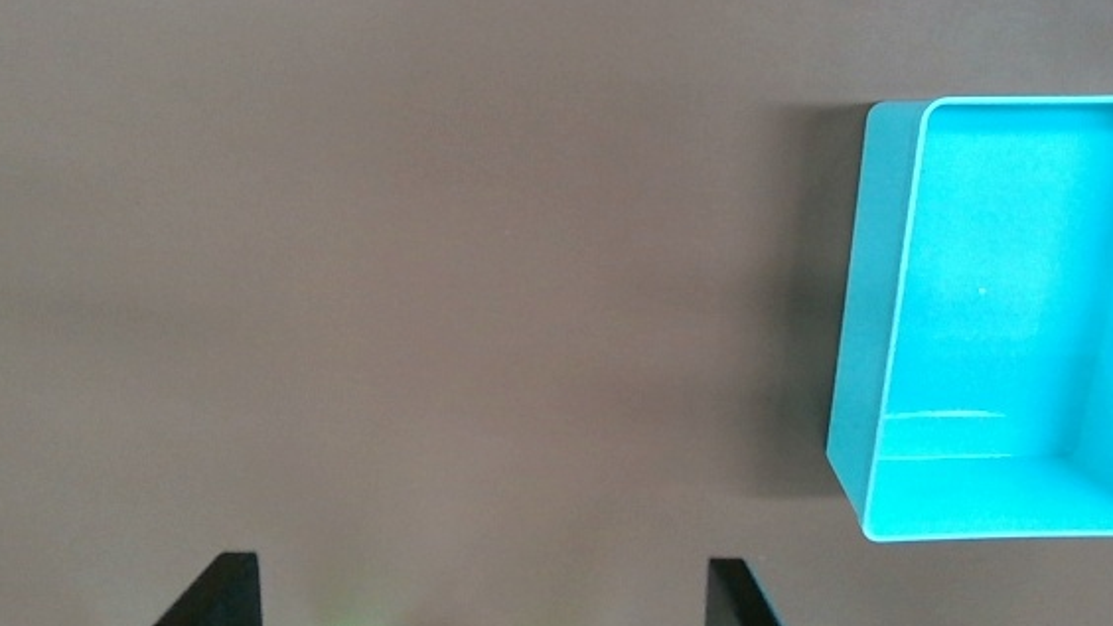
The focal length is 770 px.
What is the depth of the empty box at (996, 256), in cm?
57.3
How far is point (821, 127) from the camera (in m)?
0.57
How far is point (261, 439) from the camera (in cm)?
64.1
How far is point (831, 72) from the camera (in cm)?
55.8
